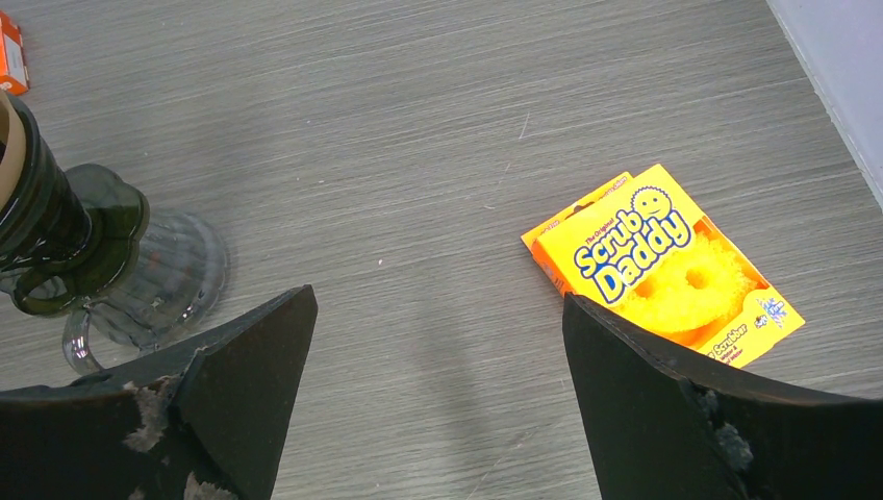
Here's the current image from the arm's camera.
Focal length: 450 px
<question>How far in the gripper's pointing direction does the orange sponge pack at <633, 250> lie beyond the fingertips?</question>
<answer>about 0.105 m</answer>
<question>how far left-right is the orange sponge pack at <633, 250> relative to the hand</question>
<answer>0.126 m right</answer>
